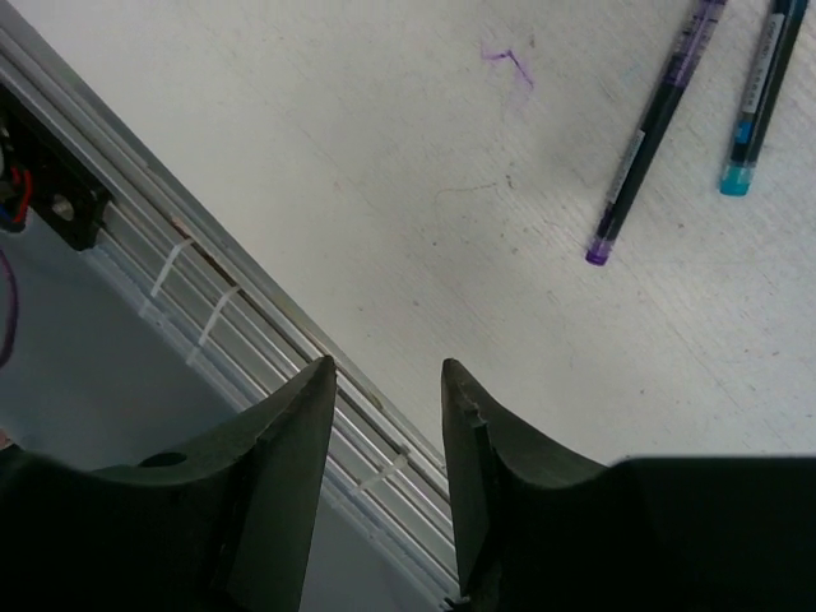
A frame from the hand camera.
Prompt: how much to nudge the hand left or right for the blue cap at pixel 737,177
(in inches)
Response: 5.1 right

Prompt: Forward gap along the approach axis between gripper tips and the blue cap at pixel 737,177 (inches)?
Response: 3.0

